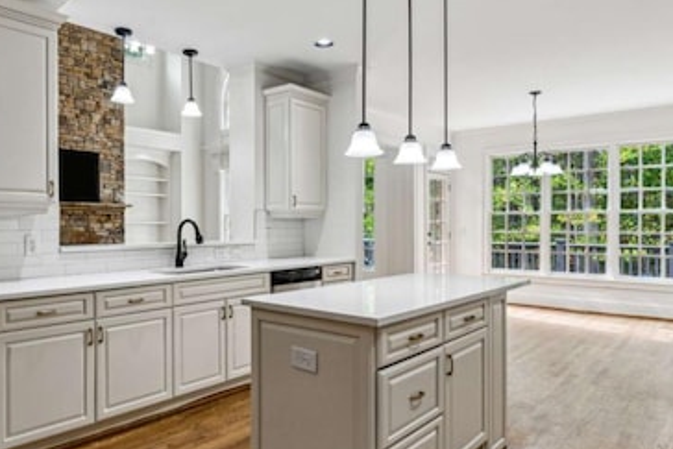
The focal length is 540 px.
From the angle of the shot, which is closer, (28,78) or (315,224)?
(28,78)

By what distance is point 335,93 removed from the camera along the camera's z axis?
5085 millimetres

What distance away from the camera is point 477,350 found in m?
2.63

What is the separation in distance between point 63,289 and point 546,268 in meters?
6.93

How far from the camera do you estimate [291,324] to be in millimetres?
2088

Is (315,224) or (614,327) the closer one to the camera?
(315,224)

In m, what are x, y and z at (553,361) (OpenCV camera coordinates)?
(1.86, 1.20, 4.93)

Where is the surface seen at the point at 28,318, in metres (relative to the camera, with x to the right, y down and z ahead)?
(-1.52, 0.47, 2.48)

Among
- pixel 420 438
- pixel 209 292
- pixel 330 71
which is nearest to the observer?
pixel 420 438

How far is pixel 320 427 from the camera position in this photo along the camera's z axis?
2.00m

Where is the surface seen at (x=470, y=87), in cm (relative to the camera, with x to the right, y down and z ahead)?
(139, -146, 602)

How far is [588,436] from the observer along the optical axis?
322 centimetres

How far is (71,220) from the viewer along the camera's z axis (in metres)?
5.74

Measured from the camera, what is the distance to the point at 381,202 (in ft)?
25.1

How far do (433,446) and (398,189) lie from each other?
19.1 feet

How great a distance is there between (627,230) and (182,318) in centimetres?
640

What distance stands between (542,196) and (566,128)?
97 cm

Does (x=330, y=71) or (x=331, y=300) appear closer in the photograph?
(x=331, y=300)

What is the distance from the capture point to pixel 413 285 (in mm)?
2786

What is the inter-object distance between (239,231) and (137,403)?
2003 millimetres

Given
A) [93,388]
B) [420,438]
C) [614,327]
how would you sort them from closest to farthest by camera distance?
[420,438] < [93,388] < [614,327]

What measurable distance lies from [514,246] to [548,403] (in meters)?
4.75

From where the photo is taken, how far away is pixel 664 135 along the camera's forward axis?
7.23m
